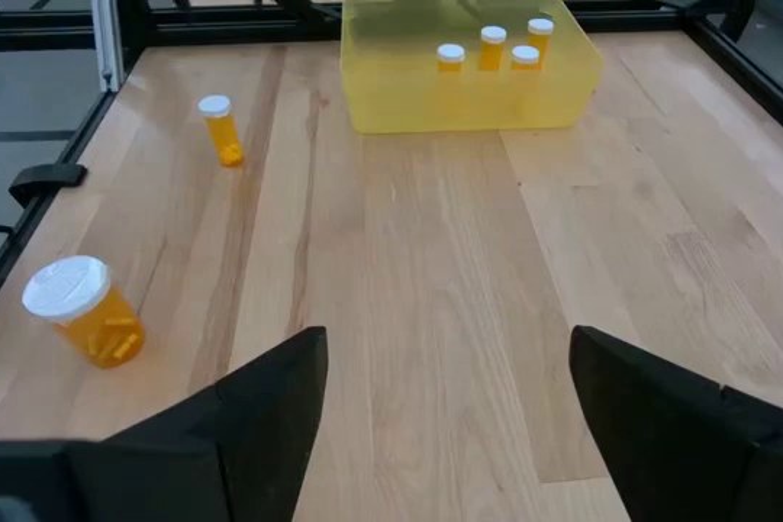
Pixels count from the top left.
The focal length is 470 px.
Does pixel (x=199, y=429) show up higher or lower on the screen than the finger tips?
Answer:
Pixel (x=199, y=429) is lower in the shot.
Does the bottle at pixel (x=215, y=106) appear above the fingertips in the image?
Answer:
Yes.
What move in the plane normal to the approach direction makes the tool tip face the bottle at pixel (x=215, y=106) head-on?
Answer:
Move 173 mm to the left and 39 mm up to align with the bottle at pixel (x=215, y=106).
